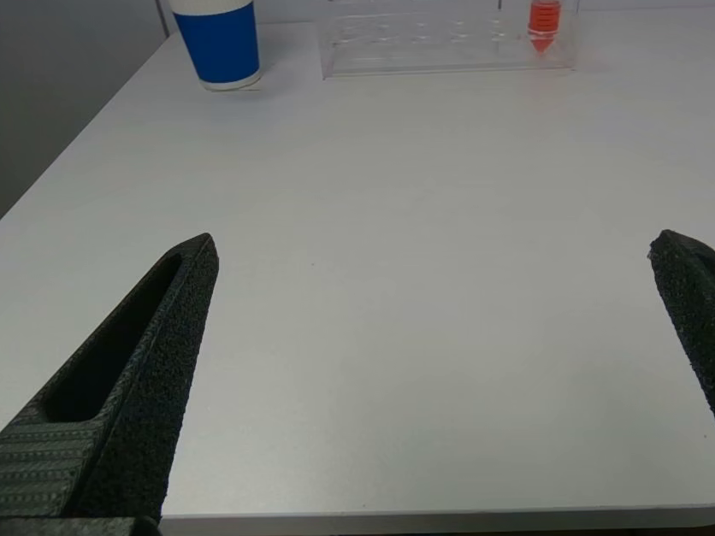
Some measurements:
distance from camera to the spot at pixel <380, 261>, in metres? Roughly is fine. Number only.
0.33
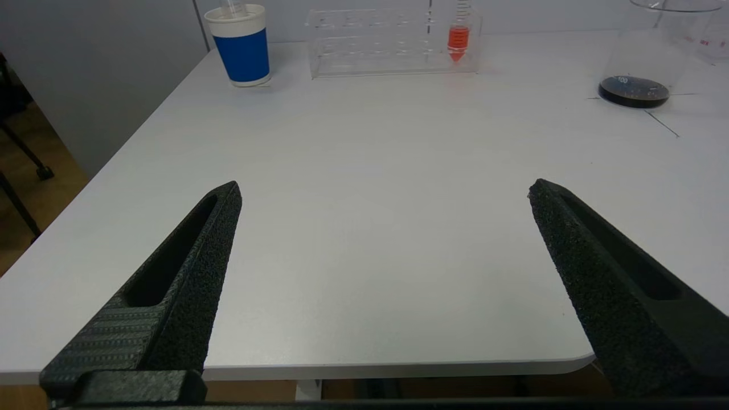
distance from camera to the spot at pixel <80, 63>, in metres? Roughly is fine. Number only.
0.75
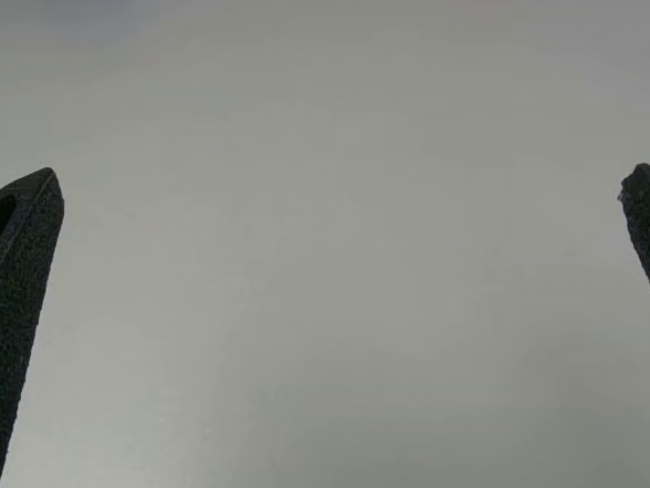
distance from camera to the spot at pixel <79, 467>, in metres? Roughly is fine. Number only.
0.24
